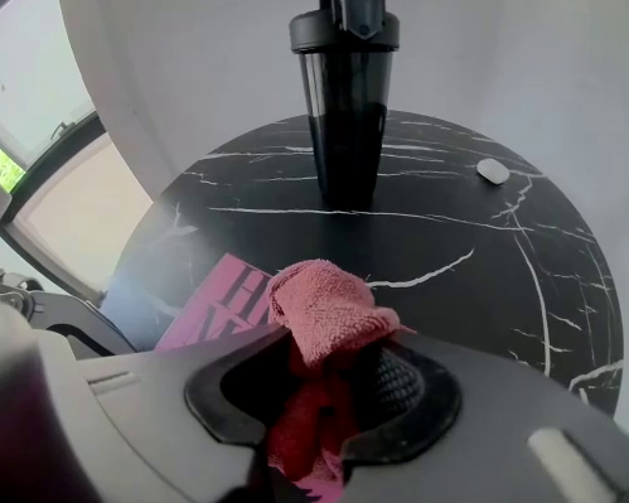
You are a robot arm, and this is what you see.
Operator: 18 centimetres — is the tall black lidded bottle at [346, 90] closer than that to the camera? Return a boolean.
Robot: True
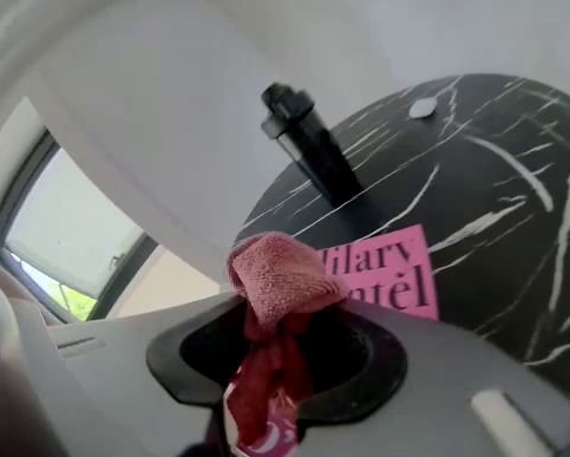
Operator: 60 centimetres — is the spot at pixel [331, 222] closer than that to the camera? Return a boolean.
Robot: True
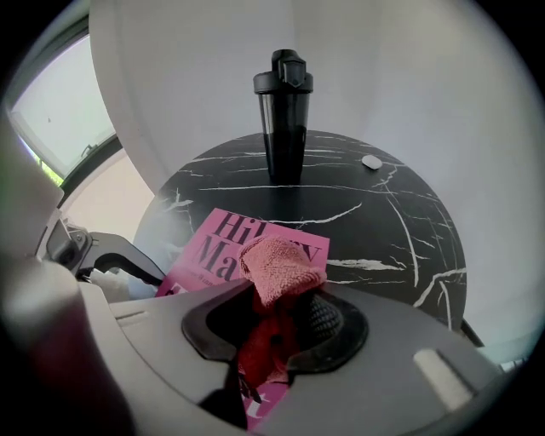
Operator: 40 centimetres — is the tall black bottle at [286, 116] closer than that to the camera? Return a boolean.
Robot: True
